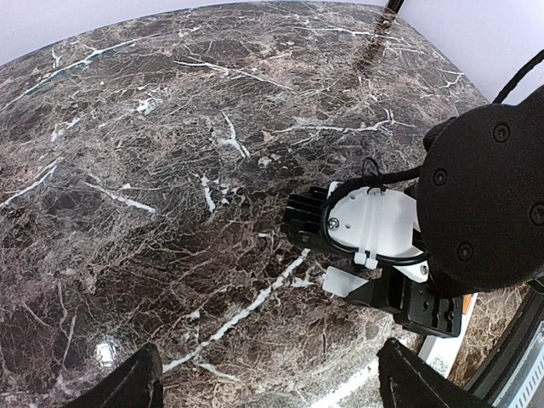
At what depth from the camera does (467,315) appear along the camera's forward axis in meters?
0.24

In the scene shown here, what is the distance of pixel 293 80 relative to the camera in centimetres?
38.2

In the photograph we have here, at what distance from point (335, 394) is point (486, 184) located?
0.22 m

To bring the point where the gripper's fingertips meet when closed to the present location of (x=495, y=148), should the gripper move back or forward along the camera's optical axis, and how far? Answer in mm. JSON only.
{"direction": "back", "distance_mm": 22}

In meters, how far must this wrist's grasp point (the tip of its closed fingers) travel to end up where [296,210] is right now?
0.09

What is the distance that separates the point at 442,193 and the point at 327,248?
8.8 cm

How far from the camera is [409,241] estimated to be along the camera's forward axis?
0.15m

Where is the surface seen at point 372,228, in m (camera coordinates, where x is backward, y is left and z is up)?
(-0.153, -0.059, -0.013)

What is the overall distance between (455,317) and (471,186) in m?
0.14

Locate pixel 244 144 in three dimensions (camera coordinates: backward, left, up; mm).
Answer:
(-313, 22, 66)

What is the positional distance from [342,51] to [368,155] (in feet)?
0.78

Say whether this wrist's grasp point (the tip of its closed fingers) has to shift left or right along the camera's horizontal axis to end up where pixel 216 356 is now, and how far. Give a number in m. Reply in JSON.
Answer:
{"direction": "left", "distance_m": 0.042}

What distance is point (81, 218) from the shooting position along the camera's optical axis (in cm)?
24.1

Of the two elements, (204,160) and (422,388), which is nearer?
(422,388)

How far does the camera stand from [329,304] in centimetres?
24.8

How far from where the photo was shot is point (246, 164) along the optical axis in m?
0.30

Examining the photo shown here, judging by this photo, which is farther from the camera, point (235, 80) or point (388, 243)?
point (235, 80)

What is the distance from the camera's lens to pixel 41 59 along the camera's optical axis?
331 millimetres

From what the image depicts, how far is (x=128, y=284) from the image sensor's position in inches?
8.83

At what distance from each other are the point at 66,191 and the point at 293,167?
241 mm

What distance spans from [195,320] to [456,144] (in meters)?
0.22

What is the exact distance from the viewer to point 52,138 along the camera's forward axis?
0.896 ft

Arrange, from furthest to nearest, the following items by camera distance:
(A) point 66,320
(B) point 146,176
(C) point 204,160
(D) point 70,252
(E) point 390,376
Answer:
(C) point 204,160, (B) point 146,176, (D) point 70,252, (A) point 66,320, (E) point 390,376

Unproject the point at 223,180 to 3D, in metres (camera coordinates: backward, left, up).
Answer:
(-0.287, 0.041, 0.024)

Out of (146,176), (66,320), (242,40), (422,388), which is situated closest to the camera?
(422,388)

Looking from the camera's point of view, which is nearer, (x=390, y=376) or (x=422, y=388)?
(x=422, y=388)

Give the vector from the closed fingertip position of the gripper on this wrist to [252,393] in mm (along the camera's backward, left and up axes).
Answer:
(-110, 13, -97)
